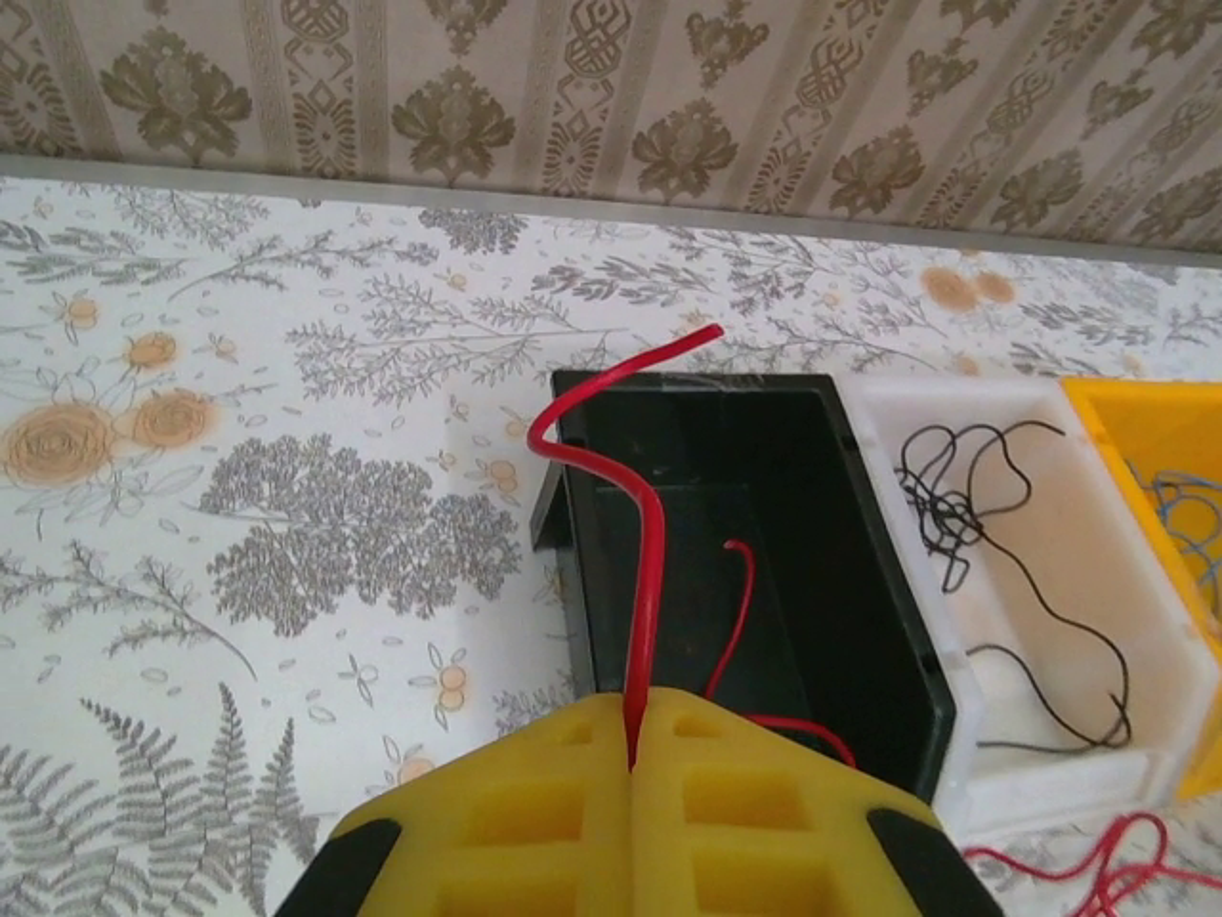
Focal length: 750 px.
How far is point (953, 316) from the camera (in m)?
0.479
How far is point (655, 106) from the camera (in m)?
0.435
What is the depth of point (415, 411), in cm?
34.6
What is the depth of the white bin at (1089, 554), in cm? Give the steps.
Actual size ≈ 18.2 cm
Edge pixels: (994, 380), (1093, 814)
Apparent size = sqrt((1093 - 994)^2 + (814 - 380)^2) = 445 px
Depth = focal length * actual size / apparent size = 750 * 18.2 / 445 = 30.7 cm
